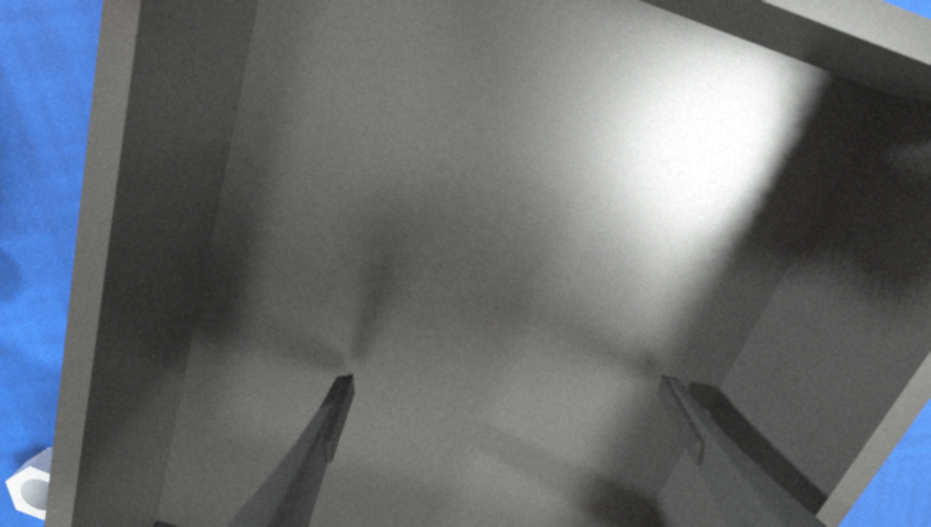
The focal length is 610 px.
Image vertical correction to aim the fingers at the bin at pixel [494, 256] = up
Cam-frame fingertip up/down to face the nut = down
tool tip to pixel [792, 146] (inches) = 3.9
the nut L/R of the fingertips = left
shift to point the fingers at pixel [483, 165] (inches) = 0.3 to the left and 2.4 up
pixel [620, 137] left/right of gripper = right
remaining TCP advance to the nut (inches) = 0.3
